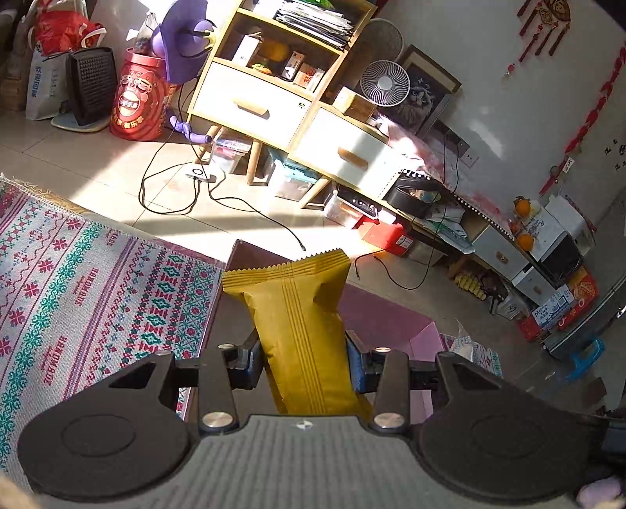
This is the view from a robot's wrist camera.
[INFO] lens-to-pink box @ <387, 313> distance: 30.5 cm
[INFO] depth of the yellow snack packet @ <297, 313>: 12.9 cm
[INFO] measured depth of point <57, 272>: 17.6 cm
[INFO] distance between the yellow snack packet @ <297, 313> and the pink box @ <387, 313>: 20.2 cm
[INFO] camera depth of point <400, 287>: 107.8 cm
